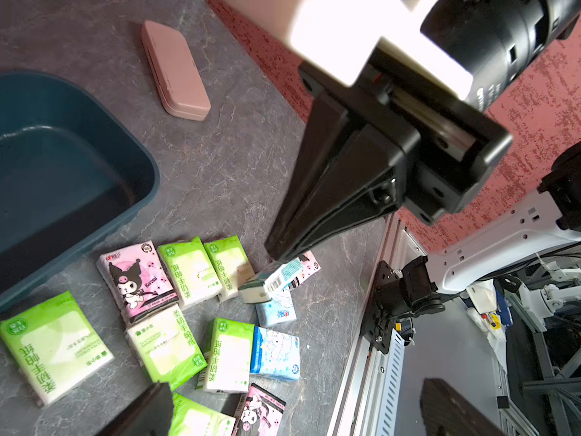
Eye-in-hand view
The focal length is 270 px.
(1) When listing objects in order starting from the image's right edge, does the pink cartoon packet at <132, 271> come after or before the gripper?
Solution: after
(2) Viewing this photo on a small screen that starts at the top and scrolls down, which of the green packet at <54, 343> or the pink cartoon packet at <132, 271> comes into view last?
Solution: the green packet
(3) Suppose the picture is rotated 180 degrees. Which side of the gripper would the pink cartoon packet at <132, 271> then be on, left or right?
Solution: right
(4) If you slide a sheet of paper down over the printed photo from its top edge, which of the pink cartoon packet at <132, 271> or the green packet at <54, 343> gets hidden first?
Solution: the pink cartoon packet
